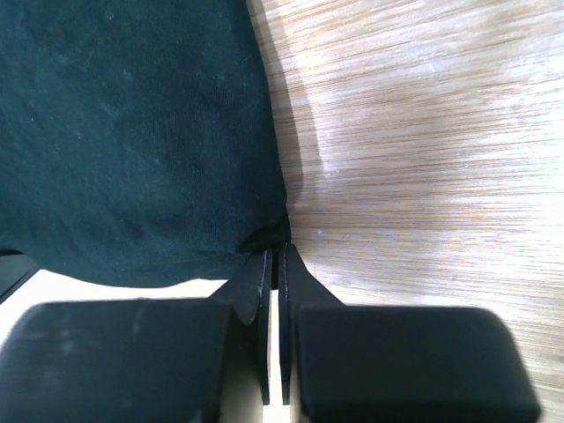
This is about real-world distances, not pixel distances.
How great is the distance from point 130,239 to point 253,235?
0.078 m

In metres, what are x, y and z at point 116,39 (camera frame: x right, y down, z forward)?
(-0.065, -0.068, 0.134)

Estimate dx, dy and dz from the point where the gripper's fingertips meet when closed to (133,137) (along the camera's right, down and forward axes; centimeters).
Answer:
(-6.3, -5.0, 0.1)

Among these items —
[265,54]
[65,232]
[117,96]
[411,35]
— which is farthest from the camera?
[65,232]

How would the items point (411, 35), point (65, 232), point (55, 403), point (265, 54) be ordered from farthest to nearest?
point (65, 232)
point (265, 54)
point (411, 35)
point (55, 403)

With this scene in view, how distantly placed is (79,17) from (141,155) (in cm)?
5.9

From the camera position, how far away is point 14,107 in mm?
184

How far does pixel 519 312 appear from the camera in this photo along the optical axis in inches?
4.59

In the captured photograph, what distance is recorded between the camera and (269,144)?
0.426ft

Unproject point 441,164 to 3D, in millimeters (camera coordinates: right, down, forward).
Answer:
(50, -15, 109)

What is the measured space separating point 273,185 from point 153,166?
0.056 m

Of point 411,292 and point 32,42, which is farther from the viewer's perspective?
point 32,42

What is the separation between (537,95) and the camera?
0.298ft

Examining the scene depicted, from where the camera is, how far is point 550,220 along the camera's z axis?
0.101 meters

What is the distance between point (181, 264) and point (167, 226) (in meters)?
0.023

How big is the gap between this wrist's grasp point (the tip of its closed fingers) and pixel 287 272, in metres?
0.042

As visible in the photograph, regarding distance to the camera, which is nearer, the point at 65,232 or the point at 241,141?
the point at 241,141

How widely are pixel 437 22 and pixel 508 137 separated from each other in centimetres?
3.8

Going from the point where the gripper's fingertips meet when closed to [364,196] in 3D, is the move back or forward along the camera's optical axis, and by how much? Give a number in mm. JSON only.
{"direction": "back", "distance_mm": 24}

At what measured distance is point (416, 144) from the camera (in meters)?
0.110

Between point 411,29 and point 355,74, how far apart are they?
20 mm

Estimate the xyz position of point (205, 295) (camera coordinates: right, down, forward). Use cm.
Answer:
(-4.3, 4.7, 19.0)

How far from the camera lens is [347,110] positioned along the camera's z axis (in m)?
0.116

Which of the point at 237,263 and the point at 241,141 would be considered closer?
the point at 241,141

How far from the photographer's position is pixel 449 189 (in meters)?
0.111

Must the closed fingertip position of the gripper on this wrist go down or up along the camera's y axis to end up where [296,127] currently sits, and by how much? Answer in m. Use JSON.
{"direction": "up", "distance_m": 0.049}

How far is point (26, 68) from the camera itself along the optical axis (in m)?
0.164
